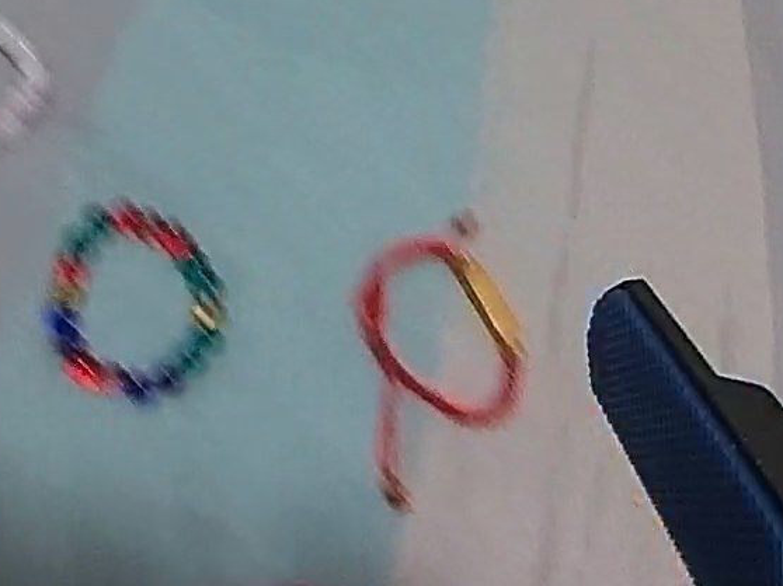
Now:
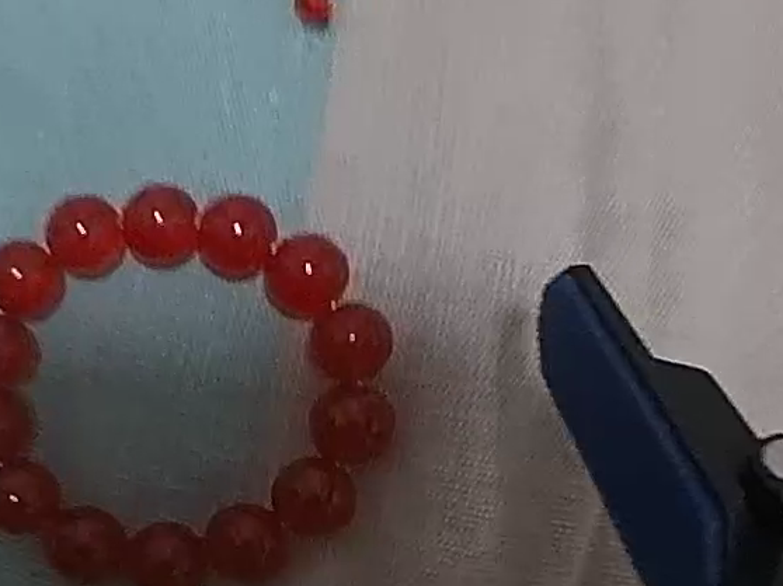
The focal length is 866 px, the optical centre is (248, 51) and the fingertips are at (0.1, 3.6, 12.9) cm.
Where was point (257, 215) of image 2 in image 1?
out of view
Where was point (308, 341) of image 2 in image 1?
out of view
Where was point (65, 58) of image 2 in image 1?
[241, 511]
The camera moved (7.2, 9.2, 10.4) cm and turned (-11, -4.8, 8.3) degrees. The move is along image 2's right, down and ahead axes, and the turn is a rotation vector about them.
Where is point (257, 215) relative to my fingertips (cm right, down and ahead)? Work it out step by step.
Same point in image 1: out of view, so can't triangulate
Depth by eye ≈ 14.5 cm
Right of the camera = (x − centre x) × depth ÷ focal length = (257 − 248) × 14.5 ÷ 866 = 0.2 cm
Down from the camera = (y − centre y) × depth ÷ focal length = (215 − 51) × 14.5 ÷ 866 = 2.7 cm
From the fingertips = (right, down, depth) − fingertips = (0.2, 2.7, 14.5) − (0.1, 3.6, 12.9) = (0.1, -0.9, 1.6) cm
Between the fingers? no
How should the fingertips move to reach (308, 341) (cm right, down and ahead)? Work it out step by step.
Same point in image 1: out of view, so can't triangulate
Depth by eye ≈ 14.0 cm
Right of the camera ≈ 1.0 cm
Down from the camera ≈ 4.9 cm
From the fingertips = (right, down, depth) − fingertips = (1.0, 4.9, 14.0) − (0.1, 3.6, 12.9) = (0.9, 1.3, 1.1) cm
Between the fingers? maybe
